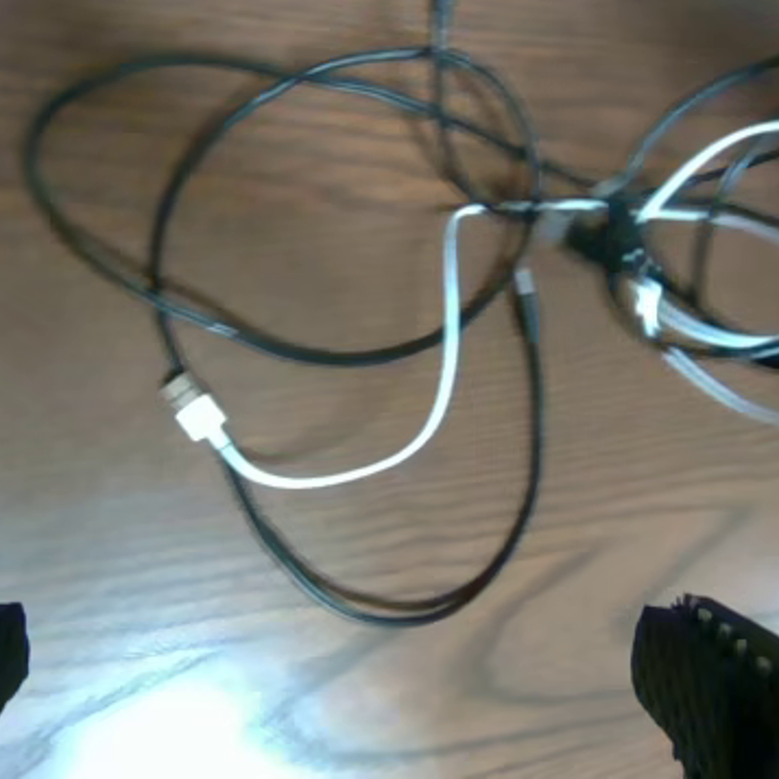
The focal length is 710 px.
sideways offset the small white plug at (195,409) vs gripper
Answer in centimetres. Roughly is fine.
left: 6

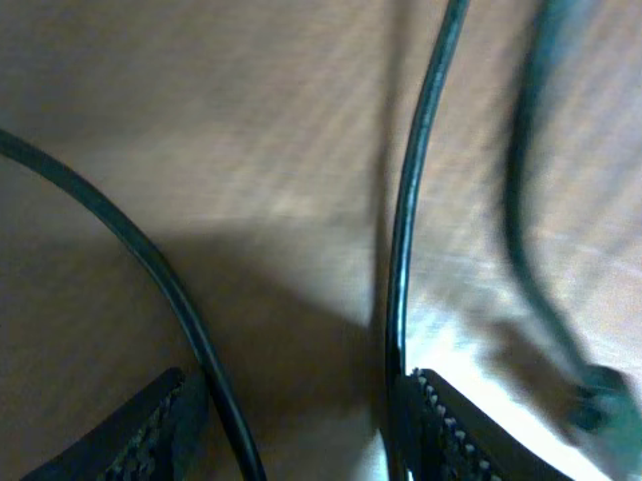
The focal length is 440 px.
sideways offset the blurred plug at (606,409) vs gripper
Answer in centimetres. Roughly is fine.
right: 8

